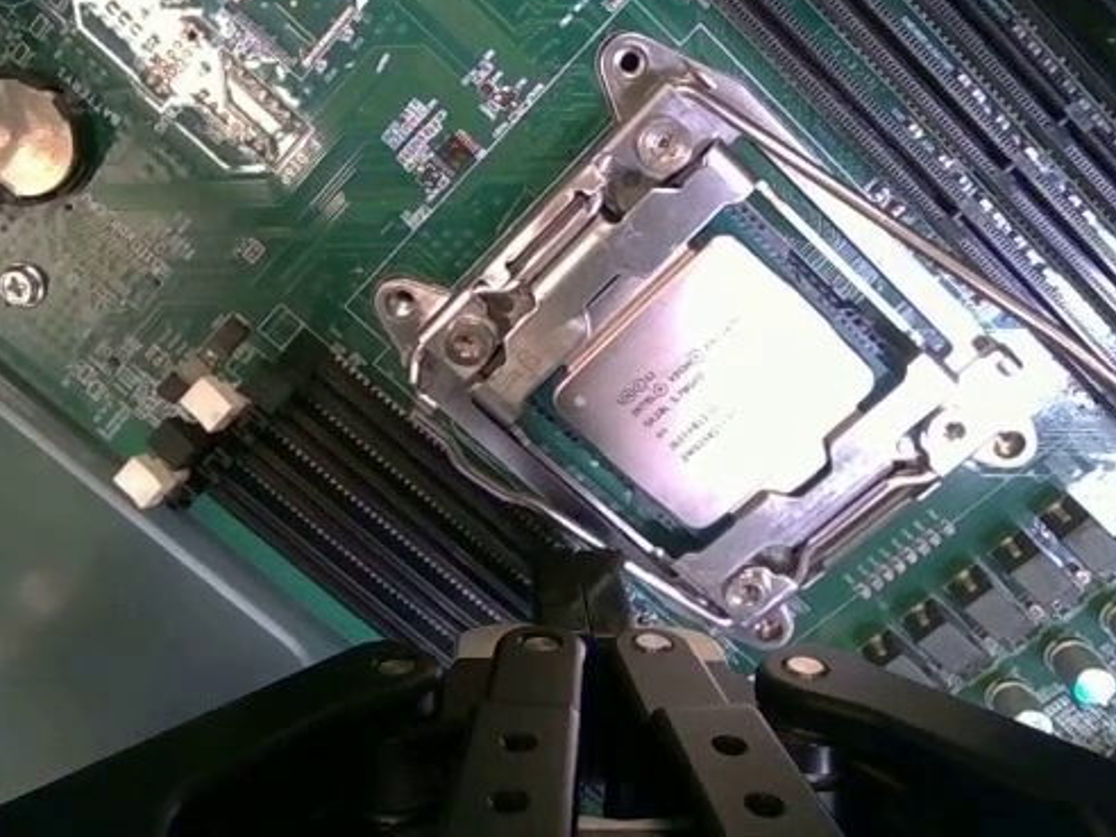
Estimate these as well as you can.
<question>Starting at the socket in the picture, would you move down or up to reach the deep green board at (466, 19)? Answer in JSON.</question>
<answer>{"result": "up"}</answer>
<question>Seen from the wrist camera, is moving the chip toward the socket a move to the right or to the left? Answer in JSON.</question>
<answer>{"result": "left"}</answer>
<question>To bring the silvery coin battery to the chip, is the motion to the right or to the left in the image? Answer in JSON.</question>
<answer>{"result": "right"}</answer>
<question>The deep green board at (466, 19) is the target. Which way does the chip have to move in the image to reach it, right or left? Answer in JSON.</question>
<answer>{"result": "left"}</answer>
